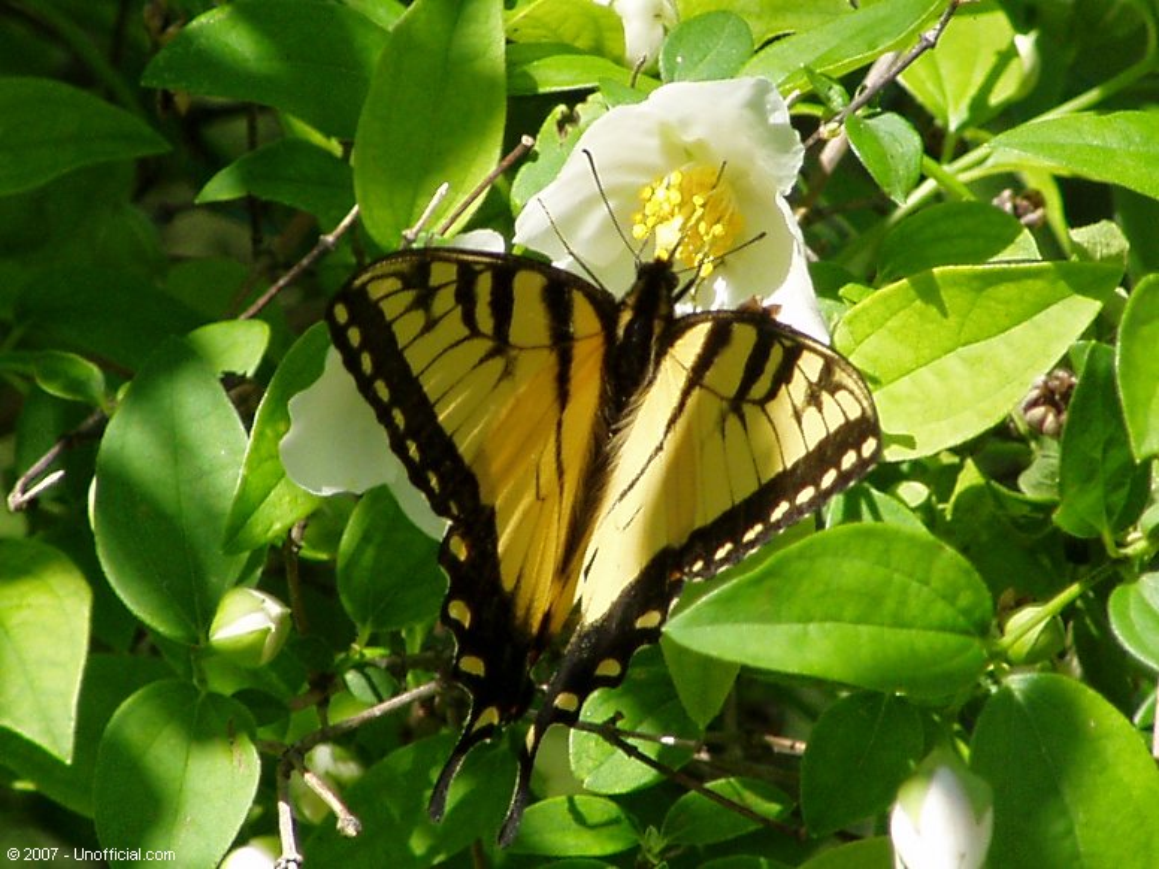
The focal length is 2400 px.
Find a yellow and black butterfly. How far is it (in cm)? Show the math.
Position in the image: (584, 456)
Edges: (392, 447), (867, 469)
Size in the image = sqrt((867 - 392)^2 + (469 - 447)^2) = 476 px
Real size: about 6.8 cm
Depth = focal length * real size / size in the image = 2400 * 6.8 / 476 = 34.3 cm
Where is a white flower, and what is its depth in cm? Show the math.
Position in the image: (686, 197)
Edges: (554, 179), (790, 212)
Size in the image = sqrt((790 - 554)^2 + (212 - 179)^2) = 238 px
Real size: about 3.6 cm
Depth = focal length * real size / size in the image = 2400 * 3.6 / 238 = 36.3 cm
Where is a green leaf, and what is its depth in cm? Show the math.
Position in the image: (853, 614)
Edges: (677, 614), (990, 614)
Size in the image = 990 - 677 = 313 px
Real size: about 4.0 cm
Depth = focal length * real size / size in the image = 2400 * 4.0 / 313 = 30.7 cm
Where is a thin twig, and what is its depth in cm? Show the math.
Position in the image: (681, 778)
Edges: (574, 724), (798, 832)
Size in the image = sqrt((798 - 574)^2 + (832 - 724)^2) = 249 px
Real size: about 3.5 cm
Depth = focal length * real size / size in the image = 2400 * 3.5 / 249 = 33.7 cm
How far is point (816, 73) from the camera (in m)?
0.339
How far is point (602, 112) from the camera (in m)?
0.354
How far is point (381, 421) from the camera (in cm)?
33.9
